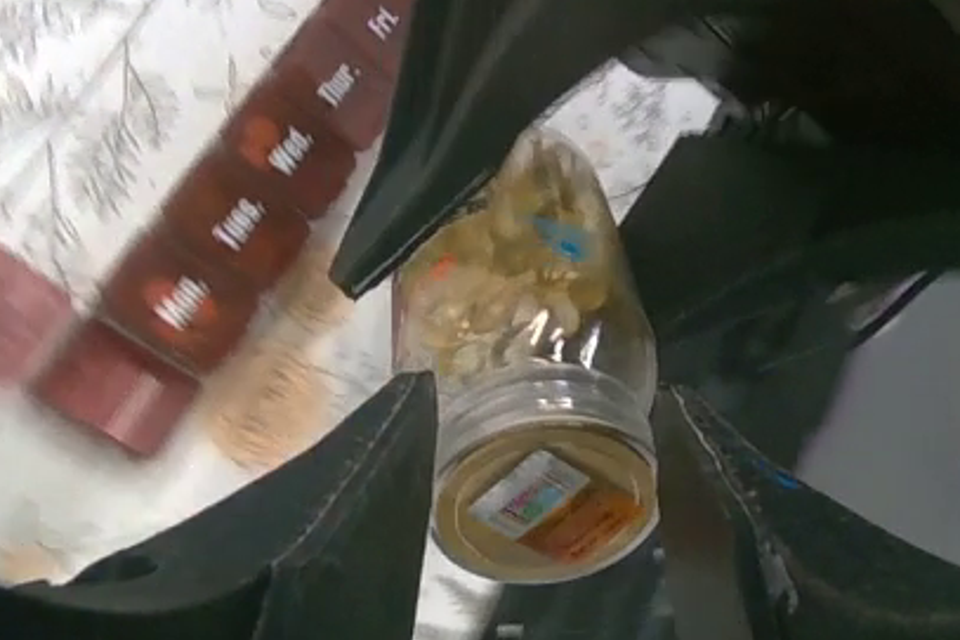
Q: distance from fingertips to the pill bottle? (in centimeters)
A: 1.6
